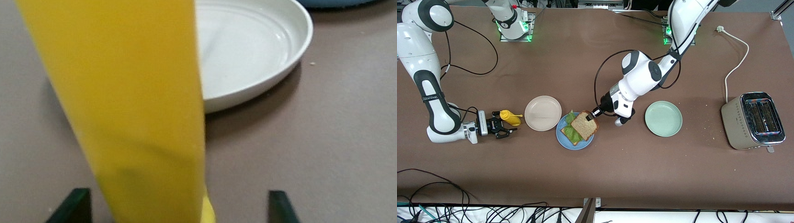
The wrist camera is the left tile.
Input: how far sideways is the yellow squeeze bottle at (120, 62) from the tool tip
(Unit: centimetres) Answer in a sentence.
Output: I need to move sideways to line up with the yellow squeeze bottle at (120, 62), and the move is 1 centimetre to the left.
